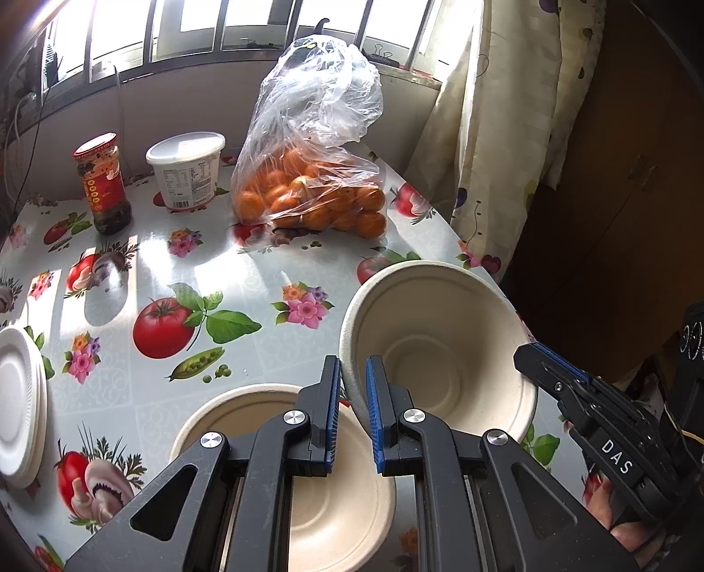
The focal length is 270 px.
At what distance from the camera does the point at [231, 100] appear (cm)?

~38.3 centimeters

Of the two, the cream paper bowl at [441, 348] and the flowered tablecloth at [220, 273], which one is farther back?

The flowered tablecloth

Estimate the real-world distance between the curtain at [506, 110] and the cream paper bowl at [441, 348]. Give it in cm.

~43.8 centimeters

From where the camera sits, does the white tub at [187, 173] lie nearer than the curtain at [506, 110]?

Yep

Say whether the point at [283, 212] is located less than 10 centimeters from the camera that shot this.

Nope

